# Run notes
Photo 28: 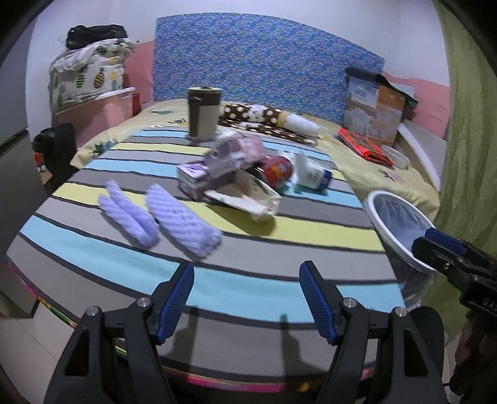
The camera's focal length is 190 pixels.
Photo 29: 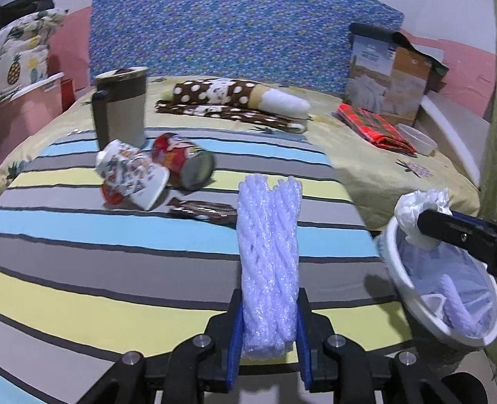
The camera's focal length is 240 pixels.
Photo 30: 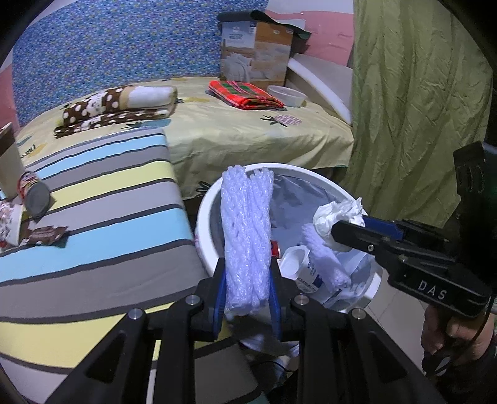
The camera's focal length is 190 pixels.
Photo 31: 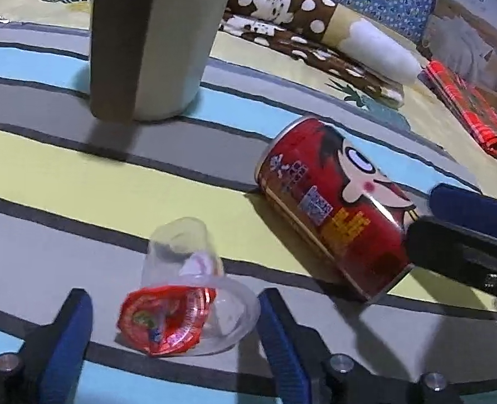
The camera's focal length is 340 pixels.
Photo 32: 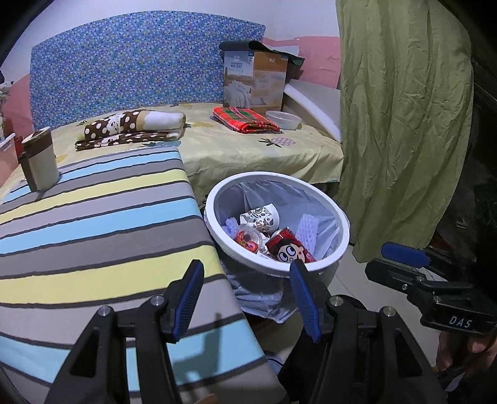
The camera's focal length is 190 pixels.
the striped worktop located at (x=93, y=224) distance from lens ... 0.222 meters.
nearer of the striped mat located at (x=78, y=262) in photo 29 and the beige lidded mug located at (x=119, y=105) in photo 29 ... The striped mat.
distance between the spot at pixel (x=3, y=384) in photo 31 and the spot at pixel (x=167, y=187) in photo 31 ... 0.124 meters.
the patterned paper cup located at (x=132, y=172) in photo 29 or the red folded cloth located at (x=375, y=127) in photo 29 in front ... The patterned paper cup.
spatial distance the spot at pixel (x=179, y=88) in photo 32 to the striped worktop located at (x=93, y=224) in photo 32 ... 1.374 meters.
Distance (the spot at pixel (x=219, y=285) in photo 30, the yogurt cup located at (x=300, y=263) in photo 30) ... 0.201 meters.
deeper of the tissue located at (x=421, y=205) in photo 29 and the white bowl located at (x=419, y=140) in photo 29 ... The white bowl.
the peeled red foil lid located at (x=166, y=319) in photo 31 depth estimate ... 0.110 meters.
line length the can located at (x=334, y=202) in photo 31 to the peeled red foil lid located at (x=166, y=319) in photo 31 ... 0.083 meters.
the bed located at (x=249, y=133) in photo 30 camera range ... 0.555 meters.
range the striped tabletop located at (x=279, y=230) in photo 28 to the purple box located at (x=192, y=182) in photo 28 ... 0.128 meters.
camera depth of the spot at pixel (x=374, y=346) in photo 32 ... 0.052 meters.
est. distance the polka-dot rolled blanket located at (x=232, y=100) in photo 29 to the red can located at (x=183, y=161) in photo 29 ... 0.538 meters.
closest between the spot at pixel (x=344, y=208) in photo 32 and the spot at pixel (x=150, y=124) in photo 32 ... The spot at pixel (x=150, y=124) in photo 32.
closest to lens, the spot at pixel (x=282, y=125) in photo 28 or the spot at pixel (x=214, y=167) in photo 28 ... The spot at pixel (x=214, y=167) in photo 28.
